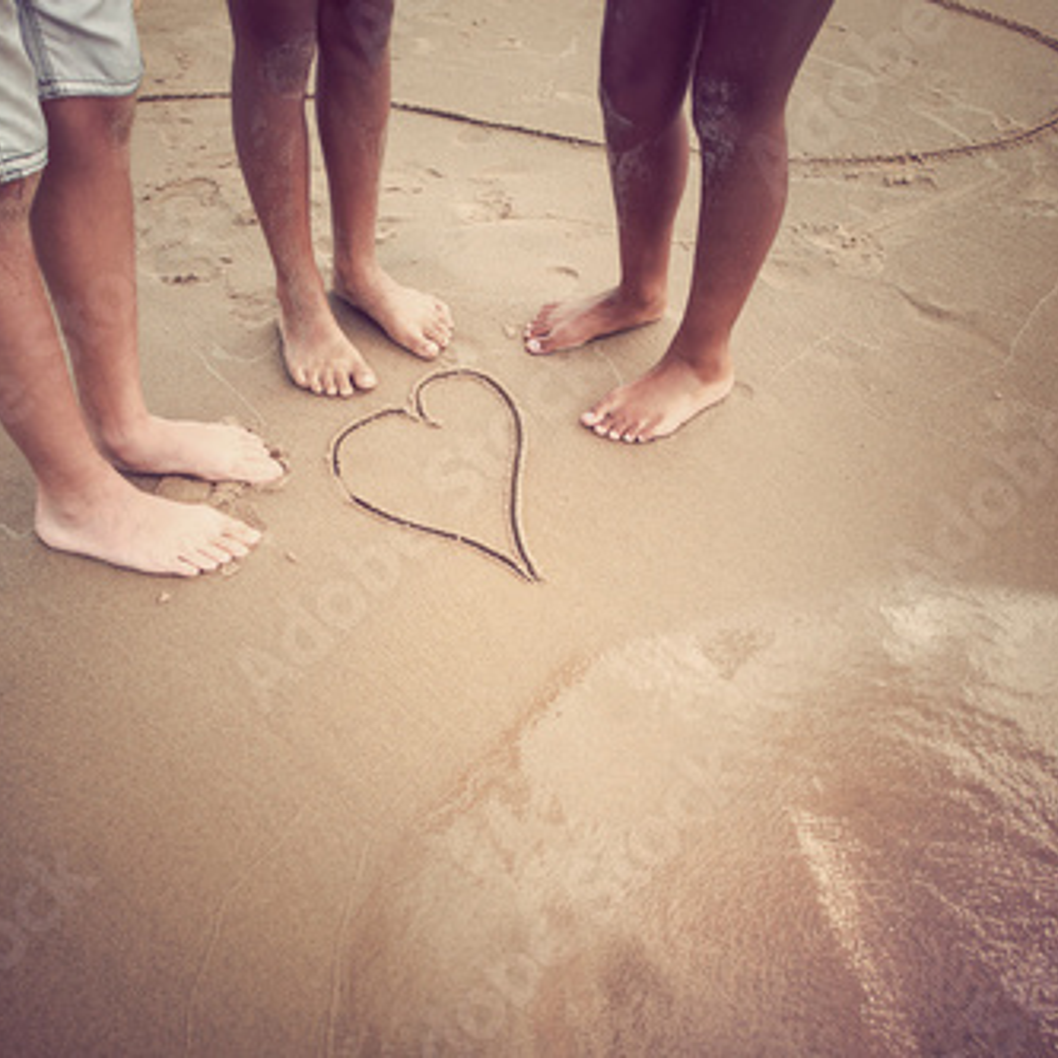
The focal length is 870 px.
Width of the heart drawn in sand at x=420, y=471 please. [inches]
approximately 10.2 inches
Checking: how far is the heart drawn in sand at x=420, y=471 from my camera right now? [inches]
approximately 36.7 inches
